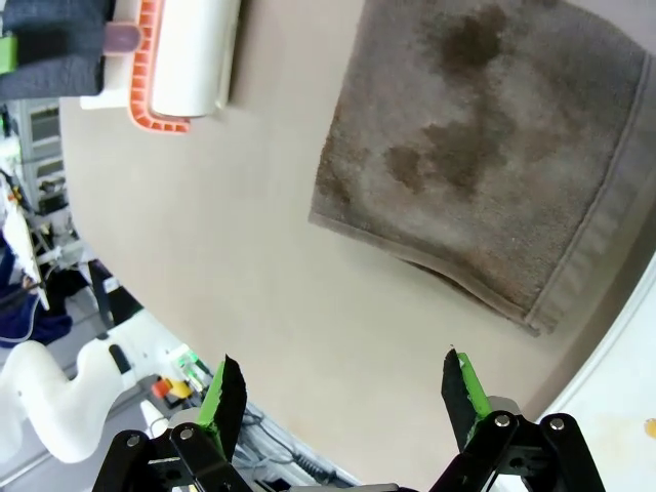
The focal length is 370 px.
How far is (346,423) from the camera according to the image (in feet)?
1.097

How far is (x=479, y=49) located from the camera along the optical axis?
0.152 meters

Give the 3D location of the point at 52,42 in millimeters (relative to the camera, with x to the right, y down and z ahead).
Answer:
(-187, -144, 175)

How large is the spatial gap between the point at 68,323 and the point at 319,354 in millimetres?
2607

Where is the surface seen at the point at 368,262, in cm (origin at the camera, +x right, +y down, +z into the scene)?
(2.7, 0.6, 25.0)

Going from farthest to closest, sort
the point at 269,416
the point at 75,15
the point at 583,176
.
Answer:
the point at 269,416 → the point at 75,15 → the point at 583,176

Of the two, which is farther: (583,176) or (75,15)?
(75,15)

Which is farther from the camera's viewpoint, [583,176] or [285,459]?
[285,459]

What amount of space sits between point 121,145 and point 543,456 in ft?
1.565

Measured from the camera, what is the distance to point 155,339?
0.641m

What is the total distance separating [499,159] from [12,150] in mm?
1996

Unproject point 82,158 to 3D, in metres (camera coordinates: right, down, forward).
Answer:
(-0.384, -0.150, 0.488)

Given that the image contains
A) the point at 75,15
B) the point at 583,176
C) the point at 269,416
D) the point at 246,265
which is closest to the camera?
the point at 583,176

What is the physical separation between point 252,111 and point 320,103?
62 millimetres

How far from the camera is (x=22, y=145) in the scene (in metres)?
1.292

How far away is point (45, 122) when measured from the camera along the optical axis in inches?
62.95

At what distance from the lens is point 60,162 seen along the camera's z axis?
5.205ft

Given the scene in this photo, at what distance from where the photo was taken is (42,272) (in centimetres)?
167.3

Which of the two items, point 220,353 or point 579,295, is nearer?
point 579,295

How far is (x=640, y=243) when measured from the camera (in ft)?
0.473

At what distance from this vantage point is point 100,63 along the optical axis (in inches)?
7.87

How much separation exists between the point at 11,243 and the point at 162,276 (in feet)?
6.469

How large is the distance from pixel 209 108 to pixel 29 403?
0.574m
